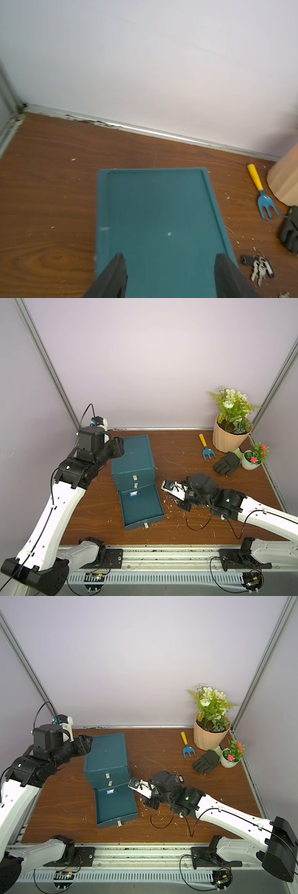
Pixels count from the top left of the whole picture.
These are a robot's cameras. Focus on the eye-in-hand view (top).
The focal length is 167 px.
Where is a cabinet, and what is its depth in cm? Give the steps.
Location: (157, 206)
Opposite edges: (96, 232), (227, 232)
Span in the image = 227 − 96 = 131 px
Real span ≈ 18.6 cm
Distance from the camera = focal length × real span ÷ span in the image = 167 × 18.6 ÷ 131 = 23.7 cm
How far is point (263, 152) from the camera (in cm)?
72.4
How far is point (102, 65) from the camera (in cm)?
44.1
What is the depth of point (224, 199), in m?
0.560
